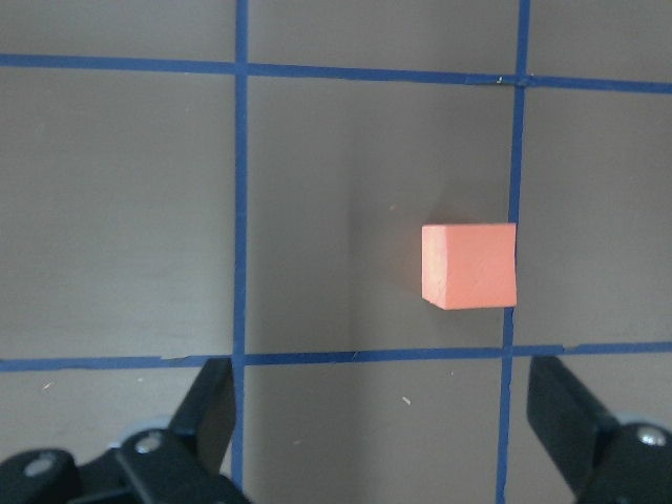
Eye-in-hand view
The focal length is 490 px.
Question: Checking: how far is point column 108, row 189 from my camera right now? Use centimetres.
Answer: Around 39.6 centimeters

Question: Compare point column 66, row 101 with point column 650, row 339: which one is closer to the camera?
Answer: Point column 66, row 101

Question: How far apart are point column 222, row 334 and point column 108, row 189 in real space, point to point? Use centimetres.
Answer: Around 14.9 centimeters

